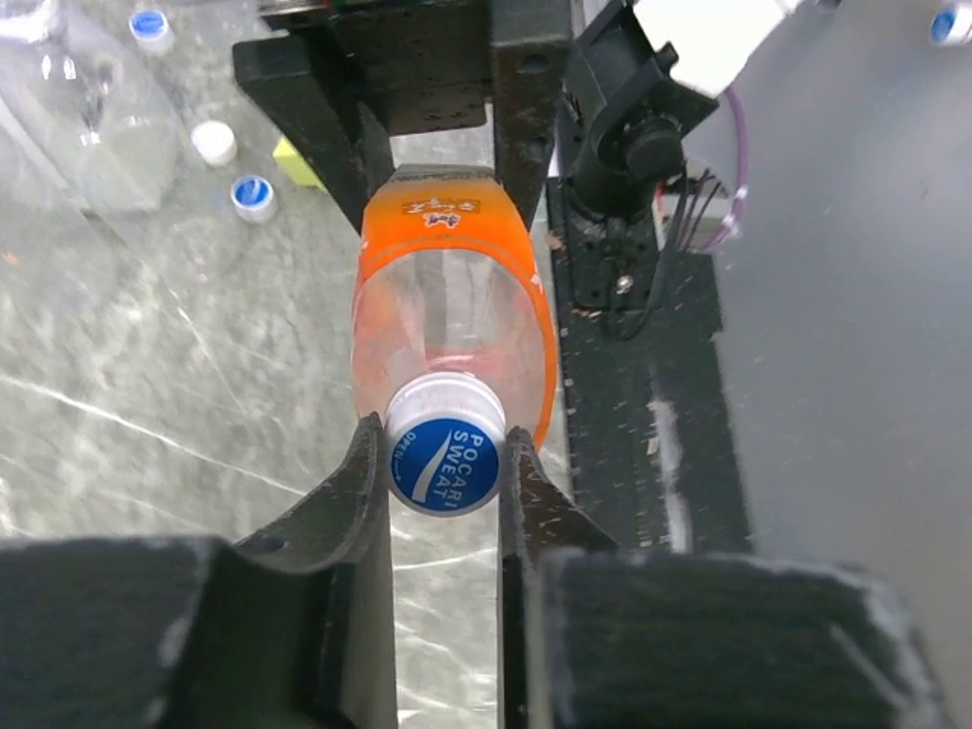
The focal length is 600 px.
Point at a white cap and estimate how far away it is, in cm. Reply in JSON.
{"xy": [444, 418], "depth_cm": 13.5}
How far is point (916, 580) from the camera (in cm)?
38.8
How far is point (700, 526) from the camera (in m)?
0.385
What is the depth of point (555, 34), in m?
0.142
